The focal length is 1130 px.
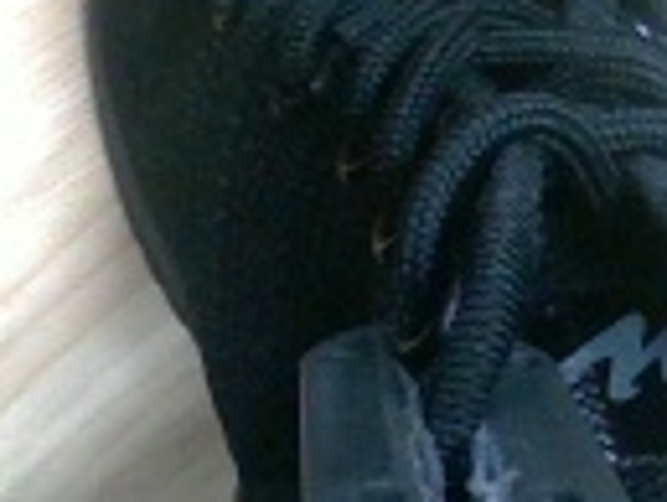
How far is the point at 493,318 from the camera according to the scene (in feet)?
0.314

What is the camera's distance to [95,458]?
0.637 ft

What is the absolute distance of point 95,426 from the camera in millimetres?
196

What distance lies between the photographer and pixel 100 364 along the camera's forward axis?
0.201 m

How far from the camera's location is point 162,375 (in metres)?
0.200

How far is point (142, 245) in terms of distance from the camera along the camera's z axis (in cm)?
19.5

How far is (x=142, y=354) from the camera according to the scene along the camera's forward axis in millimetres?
202

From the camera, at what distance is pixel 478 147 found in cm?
10.4

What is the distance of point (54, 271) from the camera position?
0.207 metres
